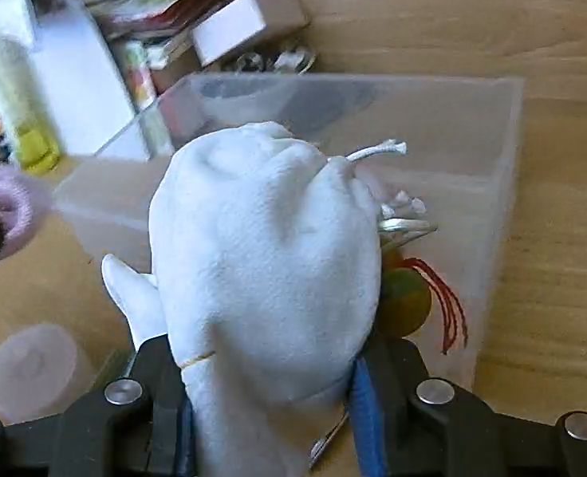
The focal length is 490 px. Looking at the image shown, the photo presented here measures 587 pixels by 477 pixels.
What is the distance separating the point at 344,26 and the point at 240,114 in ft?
0.404

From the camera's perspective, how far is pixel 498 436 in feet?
0.224

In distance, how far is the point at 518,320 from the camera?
23.5 centimetres

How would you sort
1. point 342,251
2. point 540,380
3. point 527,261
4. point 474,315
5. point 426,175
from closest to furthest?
point 342,251
point 474,315
point 540,380
point 527,261
point 426,175

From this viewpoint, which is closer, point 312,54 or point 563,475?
point 563,475

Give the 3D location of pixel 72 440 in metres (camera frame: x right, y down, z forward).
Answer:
(-0.032, 0.031, 0.065)

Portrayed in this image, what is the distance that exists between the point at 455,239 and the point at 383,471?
231mm

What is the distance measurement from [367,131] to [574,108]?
187 millimetres

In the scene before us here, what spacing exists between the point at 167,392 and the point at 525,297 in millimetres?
218

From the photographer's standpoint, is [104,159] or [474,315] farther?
[104,159]

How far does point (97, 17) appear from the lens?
0.355 m

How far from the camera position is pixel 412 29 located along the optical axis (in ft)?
1.223

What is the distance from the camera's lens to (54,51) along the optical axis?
384 millimetres

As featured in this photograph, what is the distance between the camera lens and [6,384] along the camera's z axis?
0.232m

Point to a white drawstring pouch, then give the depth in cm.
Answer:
[265, 262], 9.0 cm

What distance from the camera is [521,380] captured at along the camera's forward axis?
21.0cm

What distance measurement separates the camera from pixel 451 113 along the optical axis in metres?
0.288

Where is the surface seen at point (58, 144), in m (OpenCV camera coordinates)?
(-0.251, -0.095, 0.477)

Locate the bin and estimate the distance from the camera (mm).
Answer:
(496,197), 192 mm
